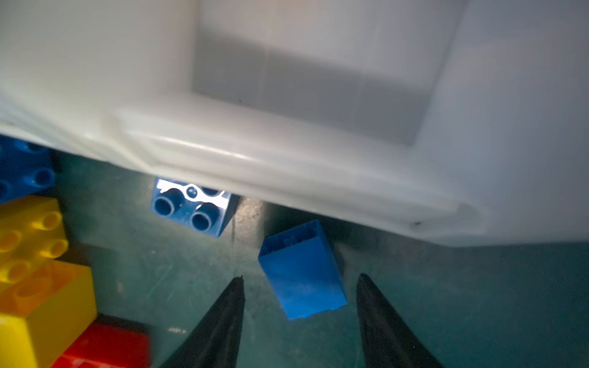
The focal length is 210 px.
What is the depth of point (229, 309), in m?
0.08
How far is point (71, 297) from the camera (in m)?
0.12
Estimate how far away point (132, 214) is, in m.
0.11
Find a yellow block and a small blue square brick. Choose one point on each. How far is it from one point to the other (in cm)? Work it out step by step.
Yellow block: at (58, 315), depth ≈ 11.0 cm
Small blue square brick: at (295, 258), depth ≈ 9.9 cm
Difference across the image ≈ 13.0 cm
Depth difference = 11.0 - 9.9 = 1.1 cm
Total distance = √(difference across the image² + depth difference²) = √(13.0² + 1.1²) = 13.0 cm
